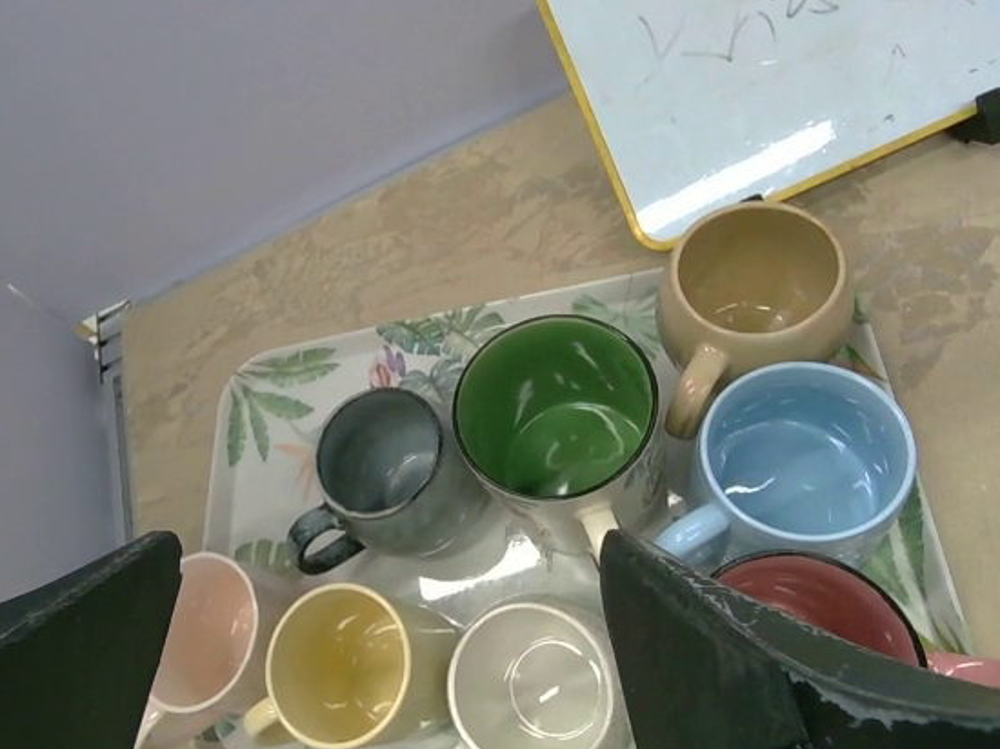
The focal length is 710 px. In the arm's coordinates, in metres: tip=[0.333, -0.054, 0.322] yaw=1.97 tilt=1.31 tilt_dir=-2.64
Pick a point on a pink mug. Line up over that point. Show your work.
Pink mug: at (811, 588)
Spot straight below the gripper: (589, 690)
Gap right in the image ≈ 0.109 m
Gap up in the image ≈ 0.026 m
Image right, in the arm's axes = (cos(yaw), sin(yaw)) = (cos(1.97), sin(1.97)) = (-0.389, 0.921)
Image up, in the arm's axes = (-sin(yaw), cos(yaw)) = (-0.921, -0.389)
Move = gap right × image right + gap up × image up = 0.109 × (-0.389, 0.921) + 0.026 × (-0.921, -0.389) = (-0.066, 0.090) m
Goal = tip + move = (0.333, -0.054) + (-0.066, 0.090) = (0.267, 0.036) m
Length of the move = √((-0.066)² + 0.090²) = 0.112 m
Lined up before the move (within 0.02 m)? 0.112 ≥ 0.02, so no
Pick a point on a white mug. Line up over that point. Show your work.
White mug: at (533, 684)
Spot straight below the gripper: (589, 690)
Gap right in the image ≈ -0.031 m
Gap up in the image ≈ 0.004 m
Image right, in the arm's axes = (cos(yaw), sin(yaw)) = (cos(1.97), sin(1.97)) = (-0.389, 0.921)
Image up, in the arm's axes = (-sin(yaw), cos(yaw)) = (-0.921, -0.389)
Move = gap right × image right + gap up × image up = -0.031 × (-0.389, 0.921) + 0.004 × (-0.921, -0.389) = (0.008, -0.030) m
Goal = tip + move = (0.333, -0.054) + (0.008, -0.030) = (0.341, -0.084) m
Length of the move = √(0.008² + (-0.030)²) = 0.031 m
Lined up before the move (within 0.02 m)? 0.031 ≥ 0.02, so no
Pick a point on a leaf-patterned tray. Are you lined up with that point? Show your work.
Leaf-patterned tray: at (282, 393)
Spot straight below the gripper: (589, 690)
Gap right in the image ≈ -0.213 m
Gap up in the image ≈ 0.228 m
Image right, in the arm's axes = (cos(yaw), sin(yaw)) = (cos(1.97), sin(1.97)) = (-0.389, 0.921)
Image up, in the arm's axes = (-sin(yaw), cos(yaw)) = (-0.921, -0.389)
Move = gap right × image right + gap up × image up = -0.213 × (-0.389, 0.921) + 0.228 × (-0.921, -0.389) = (-0.127, -0.285) m
Goal = tip + move = (0.333, -0.054) + (-0.127, -0.285) = (0.206, -0.339) m
Length of the move = √((-0.127)² + (-0.285)²) = 0.312 m
Lined up (within 0.02 m)? 0.312 ≥ 0.02, so no
